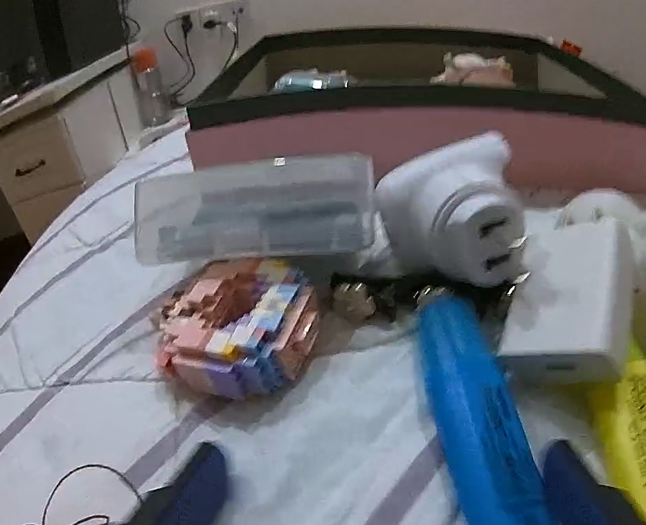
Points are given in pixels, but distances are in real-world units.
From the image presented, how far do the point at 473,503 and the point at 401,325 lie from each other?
7.2 cm

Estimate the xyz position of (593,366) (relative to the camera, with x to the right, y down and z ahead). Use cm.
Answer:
(7.7, 2.8, 10.1)

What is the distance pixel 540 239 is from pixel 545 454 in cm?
7.6

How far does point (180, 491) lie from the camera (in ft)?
0.267

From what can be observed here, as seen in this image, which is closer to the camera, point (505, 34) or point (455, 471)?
point (455, 471)

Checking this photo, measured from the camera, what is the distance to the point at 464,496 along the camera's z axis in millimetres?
92

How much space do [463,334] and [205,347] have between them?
0.079 metres

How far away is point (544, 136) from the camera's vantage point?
20.3 centimetres

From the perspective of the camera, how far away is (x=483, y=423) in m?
0.100

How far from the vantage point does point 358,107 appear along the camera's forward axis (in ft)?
0.671

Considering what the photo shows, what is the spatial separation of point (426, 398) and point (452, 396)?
1.5 cm

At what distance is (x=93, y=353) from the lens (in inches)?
6.09

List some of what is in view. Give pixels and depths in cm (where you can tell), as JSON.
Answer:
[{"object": "clear plastic case", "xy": [252, 212]}, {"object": "blue tube", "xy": [488, 461], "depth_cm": 9.1}, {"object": "pink brick model", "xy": [239, 328], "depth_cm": 12.9}, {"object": "white charger block", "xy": [570, 302], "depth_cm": 11.1}]

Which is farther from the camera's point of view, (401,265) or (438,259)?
(401,265)

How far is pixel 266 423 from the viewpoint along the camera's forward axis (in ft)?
0.403

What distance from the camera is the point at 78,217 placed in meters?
0.250

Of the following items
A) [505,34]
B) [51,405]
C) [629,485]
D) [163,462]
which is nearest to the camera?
[629,485]

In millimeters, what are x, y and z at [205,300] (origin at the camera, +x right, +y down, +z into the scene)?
(-40, 12, 139)
